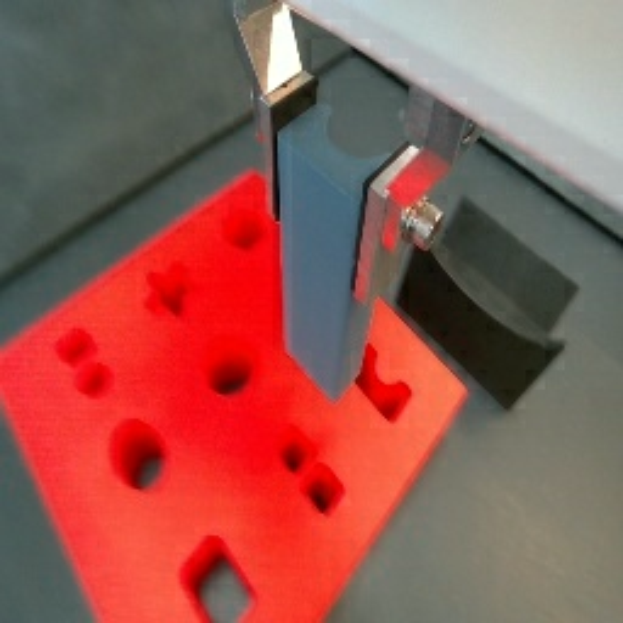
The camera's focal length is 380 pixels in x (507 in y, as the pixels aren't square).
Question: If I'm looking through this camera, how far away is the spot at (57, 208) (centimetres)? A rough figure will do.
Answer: around 35 centimetres

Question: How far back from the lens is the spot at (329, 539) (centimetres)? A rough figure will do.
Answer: around 21 centimetres

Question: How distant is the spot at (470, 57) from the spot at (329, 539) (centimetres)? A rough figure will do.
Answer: around 20 centimetres

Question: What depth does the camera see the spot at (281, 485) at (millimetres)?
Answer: around 224 millimetres

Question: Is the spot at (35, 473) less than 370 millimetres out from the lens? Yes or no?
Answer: yes

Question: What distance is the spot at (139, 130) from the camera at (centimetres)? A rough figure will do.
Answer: around 38 centimetres

